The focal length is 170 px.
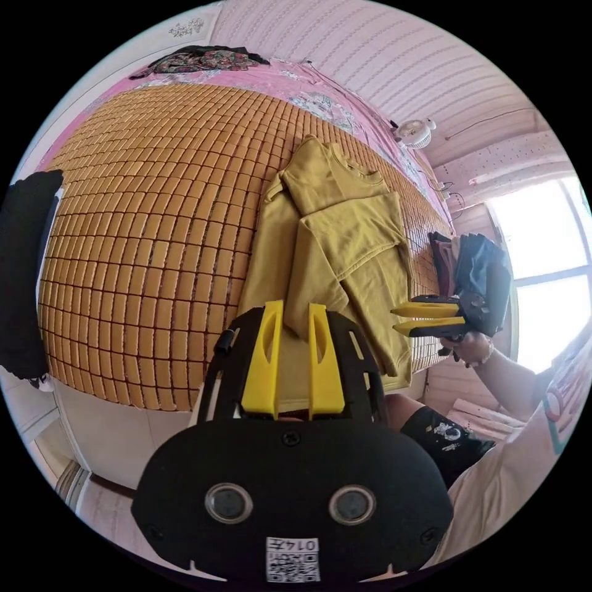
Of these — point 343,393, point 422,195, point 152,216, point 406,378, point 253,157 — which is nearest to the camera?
point 343,393

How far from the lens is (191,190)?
217mm

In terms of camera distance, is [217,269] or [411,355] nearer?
[217,269]

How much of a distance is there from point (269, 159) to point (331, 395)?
1.343ft

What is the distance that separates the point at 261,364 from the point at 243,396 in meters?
0.018

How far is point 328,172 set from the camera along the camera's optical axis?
34.5 cm

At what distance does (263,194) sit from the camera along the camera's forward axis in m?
0.277

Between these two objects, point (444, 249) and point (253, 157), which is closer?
point (253, 157)

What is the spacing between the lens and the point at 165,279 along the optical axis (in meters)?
0.198

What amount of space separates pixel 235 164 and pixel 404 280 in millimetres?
498

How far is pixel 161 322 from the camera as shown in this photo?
0.629 ft

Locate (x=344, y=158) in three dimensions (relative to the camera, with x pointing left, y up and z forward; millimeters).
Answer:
(-136, 418, 392)

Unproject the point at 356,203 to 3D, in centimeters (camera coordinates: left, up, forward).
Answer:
(-14.9, 24.9, 38.2)

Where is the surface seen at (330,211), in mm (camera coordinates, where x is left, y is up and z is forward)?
(-70, 193, 334)

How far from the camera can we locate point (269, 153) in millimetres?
289

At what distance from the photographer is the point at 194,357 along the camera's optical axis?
206mm

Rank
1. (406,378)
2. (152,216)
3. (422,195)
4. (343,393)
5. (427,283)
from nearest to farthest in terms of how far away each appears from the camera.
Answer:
1. (343,393)
2. (152,216)
3. (406,378)
4. (427,283)
5. (422,195)

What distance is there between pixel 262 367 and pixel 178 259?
22.2 cm

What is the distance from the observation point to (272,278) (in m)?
0.265

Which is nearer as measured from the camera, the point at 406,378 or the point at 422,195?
the point at 406,378

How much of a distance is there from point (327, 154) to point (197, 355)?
1.739ft

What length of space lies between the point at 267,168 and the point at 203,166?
125mm

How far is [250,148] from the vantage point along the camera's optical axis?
269mm
